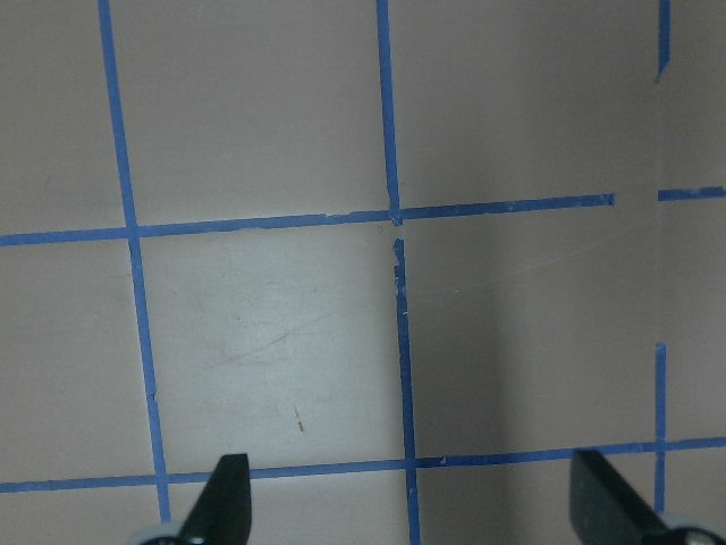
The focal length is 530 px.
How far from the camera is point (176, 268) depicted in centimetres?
48.0

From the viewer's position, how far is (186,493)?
1.670 feet

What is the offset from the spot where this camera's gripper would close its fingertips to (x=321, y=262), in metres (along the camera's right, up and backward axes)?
(-0.053, 0.068, -0.319)

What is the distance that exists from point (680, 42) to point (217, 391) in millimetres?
518

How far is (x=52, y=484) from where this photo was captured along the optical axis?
0.51m

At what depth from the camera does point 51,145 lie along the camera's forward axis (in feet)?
1.53

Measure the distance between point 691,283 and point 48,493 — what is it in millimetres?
641

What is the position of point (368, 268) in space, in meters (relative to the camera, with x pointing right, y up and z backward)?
(0.002, 0.006, -0.480)

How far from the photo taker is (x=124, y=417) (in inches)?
19.63

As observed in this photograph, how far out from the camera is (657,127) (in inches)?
18.26

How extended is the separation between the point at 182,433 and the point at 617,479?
17.89 inches

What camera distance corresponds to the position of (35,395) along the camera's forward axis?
1.626ft

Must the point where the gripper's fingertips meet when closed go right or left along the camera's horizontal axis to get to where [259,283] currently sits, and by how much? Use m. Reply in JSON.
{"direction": "left", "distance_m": 0.110}

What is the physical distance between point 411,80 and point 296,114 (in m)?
0.10

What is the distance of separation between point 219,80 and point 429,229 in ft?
0.74

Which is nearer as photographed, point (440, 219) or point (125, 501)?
point (440, 219)

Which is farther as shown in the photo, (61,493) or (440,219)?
(61,493)

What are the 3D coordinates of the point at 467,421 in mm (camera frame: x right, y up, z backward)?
(97, -140, -500)

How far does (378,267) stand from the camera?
0.48 meters

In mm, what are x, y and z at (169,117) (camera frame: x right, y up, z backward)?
(-173, 138, -462)

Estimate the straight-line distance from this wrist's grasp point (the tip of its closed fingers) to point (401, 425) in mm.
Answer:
351

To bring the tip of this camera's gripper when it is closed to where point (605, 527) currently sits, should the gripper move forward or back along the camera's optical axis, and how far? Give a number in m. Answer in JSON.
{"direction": "back", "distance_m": 0.038}

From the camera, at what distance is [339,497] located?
510 millimetres

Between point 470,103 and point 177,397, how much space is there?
14.96 inches

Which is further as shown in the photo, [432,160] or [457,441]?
[457,441]
